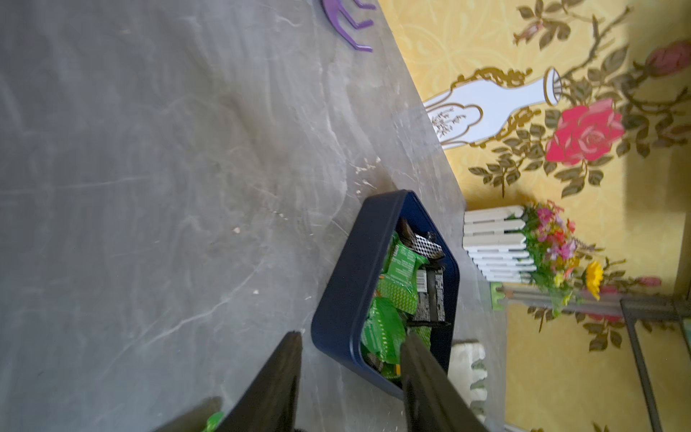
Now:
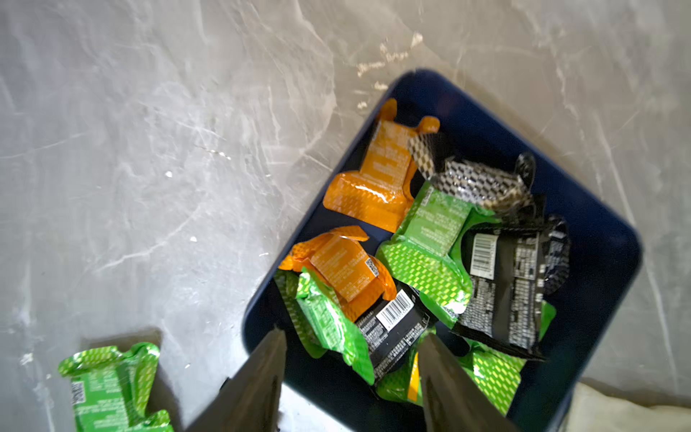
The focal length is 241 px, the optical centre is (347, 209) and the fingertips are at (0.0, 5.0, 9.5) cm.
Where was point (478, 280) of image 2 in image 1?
[420, 294]
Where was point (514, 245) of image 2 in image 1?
[434, 273]
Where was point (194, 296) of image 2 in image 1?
[254, 348]
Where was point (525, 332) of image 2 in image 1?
[443, 313]
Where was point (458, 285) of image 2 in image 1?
[412, 298]
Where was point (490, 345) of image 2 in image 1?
[429, 325]
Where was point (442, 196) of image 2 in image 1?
[403, 250]
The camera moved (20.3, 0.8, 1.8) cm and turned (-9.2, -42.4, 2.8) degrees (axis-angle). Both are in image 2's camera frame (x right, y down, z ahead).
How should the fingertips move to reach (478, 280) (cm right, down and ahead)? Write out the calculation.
Same point in image 1: (420, 294)
Lens distortion: small
With the camera's turn undone = (420, 294) rotated by (9.2, 42.4, -2.8) degrees = (740, 289)
Parallax in x = 740 − 478 = 262 px
Pixels from centre = 740 − 347 = 393 px
Depth = (focal length × move right − pixels from centre × move ahead) / parallax = (241 × 20.3 − 393 × 1.8) / 262 = (4892.3 − 707.4) / 262 = 4184.9 / 262 = 16.0 cm
Right of the camera ≈ 8.7 cm
Down from the camera ≈ 4.4 cm
Offset = (right, down, depth) − fingertips = (8.7, 4.4, 16.0) − (0.0, 5.0, 9.5) = (8.7, -0.6, 6.5) cm
Would the fingertips close on that exact spot? no
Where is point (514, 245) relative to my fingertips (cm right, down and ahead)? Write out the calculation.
Same point in image 1: (434, 273)
Lens distortion: small
With the camera's turn undone = (434, 273) rotated by (9.2, 42.4, -2.8) degrees = (794, 257)
Parallax in x = 794 − 514 = 280 px
Pixels from centre = 794 − 347 = 447 px
Depth = (focal length × move right − pixels from centre × move ahead) / parallax = (241 × 20.3 − 447 × 1.8) / 280 = (4892.3 − 804.6) / 280 = 4087.7 / 280 = 14.6 cm
Right of the camera ≈ 10.1 cm
Down from the camera ≈ 2.0 cm
Offset = (right, down, depth) − fingertips = (10.1, 2.0, 14.6) − (0.0, 5.0, 9.5) = (10.1, -3.0, 5.1) cm
Would the fingertips close on that exact spot? no
